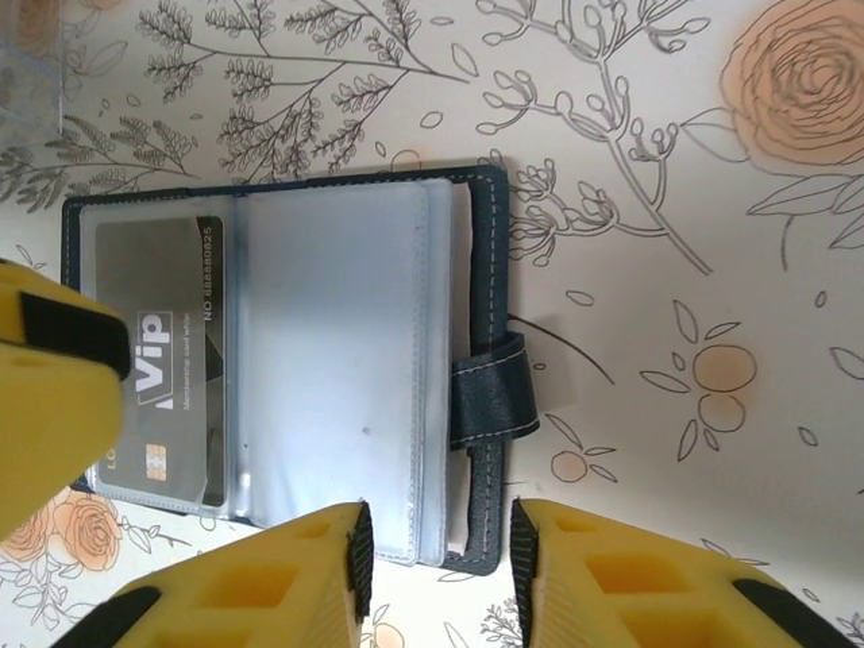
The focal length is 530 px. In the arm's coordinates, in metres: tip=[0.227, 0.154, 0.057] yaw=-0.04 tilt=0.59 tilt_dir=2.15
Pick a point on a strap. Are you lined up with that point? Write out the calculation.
Strap: at (493, 392)
Going straight down, the gripper lands at: (499, 471)
Offset right in the picture ~ 0.000 m
Offset up in the picture ~ 0.020 m
Picture right, in the arm's axes = (cos(yaw), sin(yaw)) = (cos(-0.04), sin(-0.04)) = (0.999, -0.040)
Picture up, in the arm's axes = (-sin(yaw), cos(yaw)) = (0.040, 0.999)
Move = offset right * picture right + offset up * picture up = 0.000 * (0.999, -0.040) + 0.020 * (0.040, 0.999) = (0.001, 0.020) m
Goal = tip + move = (0.227, 0.154) + (0.001, 0.020) = (0.228, 0.174) m
Length of the move = sqrt(0.001**2 + 0.020**2) = 0.02002 m
Lined up (within 0.02 m)? 0.02002 >= 0.02, so no
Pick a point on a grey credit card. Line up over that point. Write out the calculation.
Grey credit card: at (162, 365)
Going straight down, the gripper lands at: (499, 471)
Offset right in the picture ~ -0.103 m
Offset up in the picture ~ 0.027 m
Picture right, in the arm's axes = (cos(yaw), sin(yaw)) = (cos(-0.04), sin(-0.04)) = (0.999, -0.040)
Picture up, in the arm's axes = (-sin(yaw), cos(yaw)) = (0.040, 0.999)
Move = offset right * picture right + offset up * picture up = -0.103 * (0.999, -0.040) + 0.027 * (0.040, 0.999) = (-0.102, 0.031) m
Goal = tip + move = (0.227, 0.154) + (-0.102, 0.031) = (0.125, 0.185) m
Length of the move = sqrt((-0.102)**2 + 0.031**2) = 0.107 m
Already lined up (within 0.02 m)? 0.107 >= 0.02, so no
